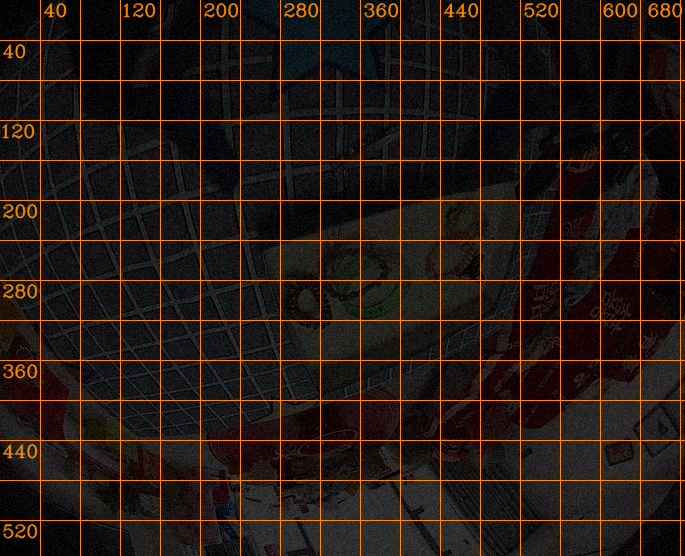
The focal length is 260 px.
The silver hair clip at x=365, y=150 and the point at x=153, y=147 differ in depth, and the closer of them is the point at x=153, y=147.
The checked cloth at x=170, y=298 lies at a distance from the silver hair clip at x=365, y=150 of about 20.1 cm.
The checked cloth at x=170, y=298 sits 18.7 cm from the camera.
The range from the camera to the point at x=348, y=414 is 70.4 cm.
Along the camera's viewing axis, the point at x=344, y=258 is 23.4 cm out.
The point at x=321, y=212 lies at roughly 20.5 cm from the camera.
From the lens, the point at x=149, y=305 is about 18.0 cm away.
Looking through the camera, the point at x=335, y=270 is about 23.0 cm away.
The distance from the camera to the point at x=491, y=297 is 36.1 cm.
